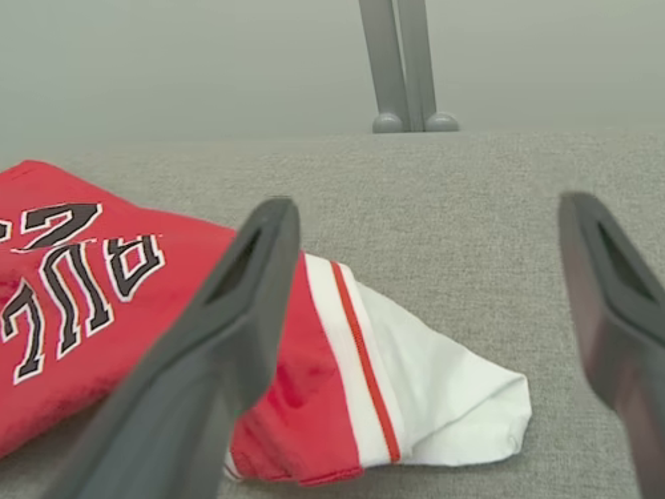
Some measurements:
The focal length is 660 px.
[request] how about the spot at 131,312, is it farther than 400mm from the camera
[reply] No
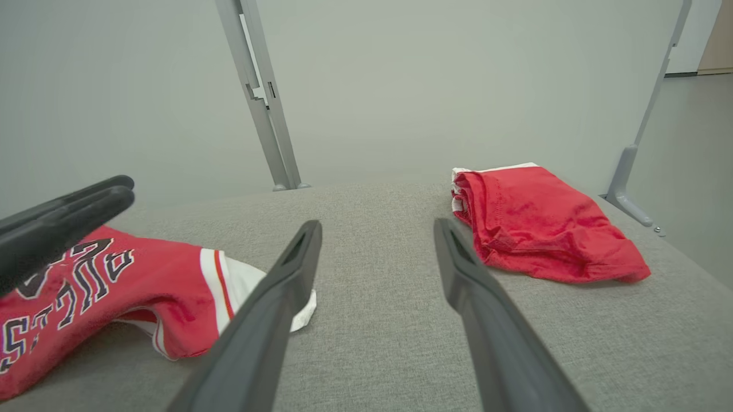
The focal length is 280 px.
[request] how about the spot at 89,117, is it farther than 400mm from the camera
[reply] Yes
